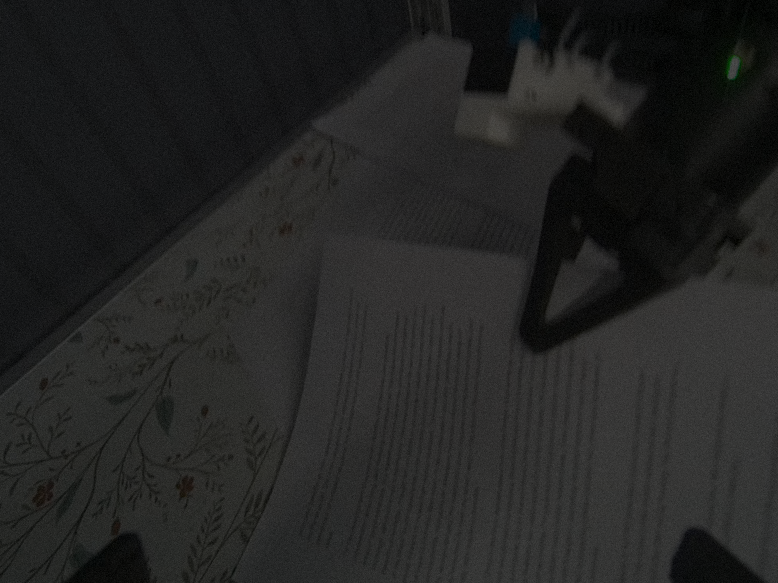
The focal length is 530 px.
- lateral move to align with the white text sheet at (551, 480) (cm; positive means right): 7.5
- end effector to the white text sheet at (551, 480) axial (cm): 13.1
